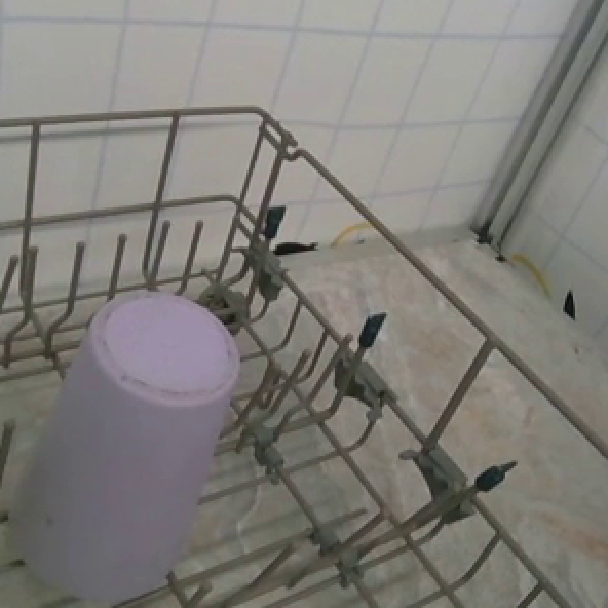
In photo terms, if a rope tied to the smooth lilac cup is pulled leftwards, does the smooth lilac cup move toward the centre or away from the centre? Return JSON.
Answer:
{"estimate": "away from the centre"}
Bucketing x into two bins where bin 0 is the left half, which does the smooth lilac cup fall in, column 1 or column 0? Return JSON.
Answer:
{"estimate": "column 0"}
